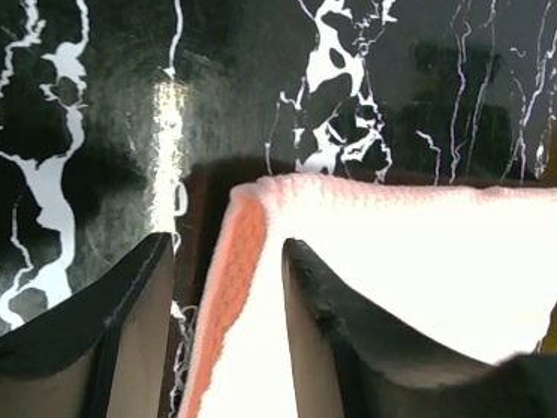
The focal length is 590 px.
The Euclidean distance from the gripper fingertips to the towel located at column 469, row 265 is 0.156m.
